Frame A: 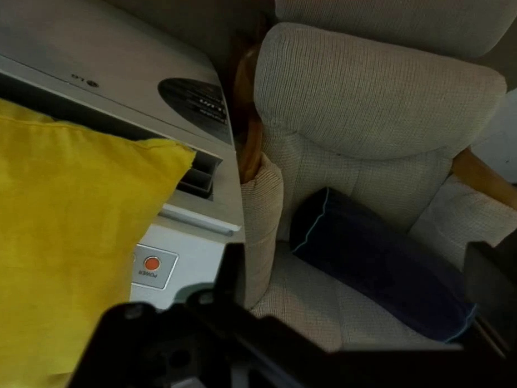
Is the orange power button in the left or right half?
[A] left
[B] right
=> [A]
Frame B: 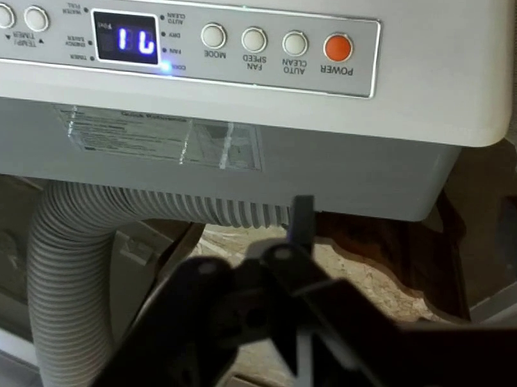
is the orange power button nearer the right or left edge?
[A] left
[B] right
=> [B]
